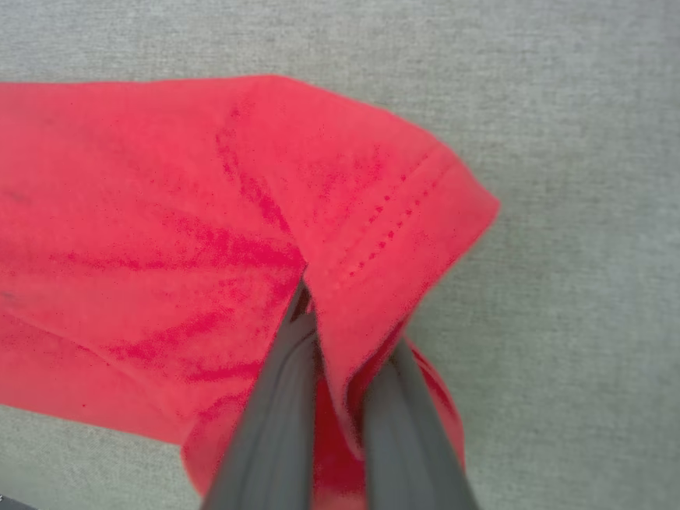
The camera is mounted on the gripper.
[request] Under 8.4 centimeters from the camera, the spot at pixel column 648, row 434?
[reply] nope
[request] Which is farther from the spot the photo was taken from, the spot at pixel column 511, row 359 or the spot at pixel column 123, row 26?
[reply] spot at pixel column 123, row 26
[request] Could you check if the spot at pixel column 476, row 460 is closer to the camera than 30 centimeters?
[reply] yep
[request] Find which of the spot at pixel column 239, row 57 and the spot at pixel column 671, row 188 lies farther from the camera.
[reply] spot at pixel column 239, row 57
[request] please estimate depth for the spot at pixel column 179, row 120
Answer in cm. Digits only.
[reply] 14.4
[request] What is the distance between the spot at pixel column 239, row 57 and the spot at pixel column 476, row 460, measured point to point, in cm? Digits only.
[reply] 17.5
